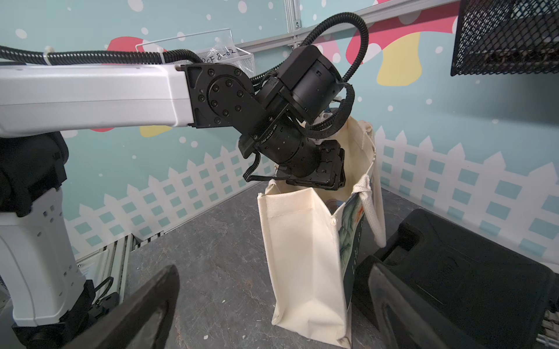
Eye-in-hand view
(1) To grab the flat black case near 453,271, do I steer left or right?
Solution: Right.
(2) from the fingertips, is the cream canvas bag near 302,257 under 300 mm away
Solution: Yes.
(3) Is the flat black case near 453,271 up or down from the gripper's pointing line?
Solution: Down.
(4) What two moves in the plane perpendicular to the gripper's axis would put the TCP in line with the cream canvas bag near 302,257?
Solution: Right by 34 mm, down by 121 mm.
